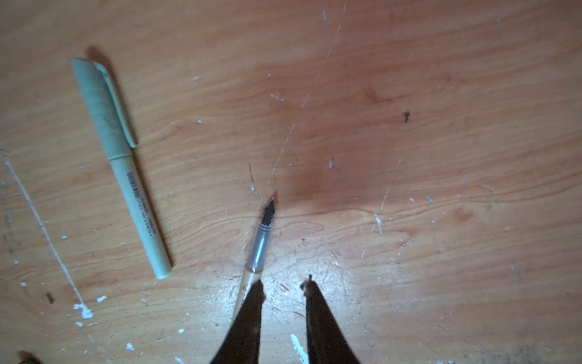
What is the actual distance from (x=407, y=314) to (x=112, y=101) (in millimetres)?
227

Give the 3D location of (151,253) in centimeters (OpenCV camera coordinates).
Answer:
(-8.9, 4.9, 13.6)

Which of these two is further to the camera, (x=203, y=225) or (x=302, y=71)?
(x=203, y=225)

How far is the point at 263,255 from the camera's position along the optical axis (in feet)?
0.423

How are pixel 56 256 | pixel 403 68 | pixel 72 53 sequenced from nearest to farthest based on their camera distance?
pixel 403 68, pixel 72 53, pixel 56 256

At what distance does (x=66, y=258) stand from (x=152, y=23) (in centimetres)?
17.6

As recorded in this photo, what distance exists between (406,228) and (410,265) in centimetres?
2.3

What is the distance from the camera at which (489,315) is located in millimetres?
126

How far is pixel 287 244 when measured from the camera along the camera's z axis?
0.440 feet

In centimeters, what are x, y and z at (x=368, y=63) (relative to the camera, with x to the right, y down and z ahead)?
(4.6, -5.8, 11.2)

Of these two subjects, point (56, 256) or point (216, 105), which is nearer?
point (216, 105)

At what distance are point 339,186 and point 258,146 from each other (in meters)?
0.055

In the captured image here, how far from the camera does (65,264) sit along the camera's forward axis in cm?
15.9

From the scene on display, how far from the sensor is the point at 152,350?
16.2 cm

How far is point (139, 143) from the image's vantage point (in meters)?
0.135

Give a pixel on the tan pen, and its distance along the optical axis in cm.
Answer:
(258,249), 12.6 cm

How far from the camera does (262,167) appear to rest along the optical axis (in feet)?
0.420

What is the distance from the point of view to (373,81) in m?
0.113
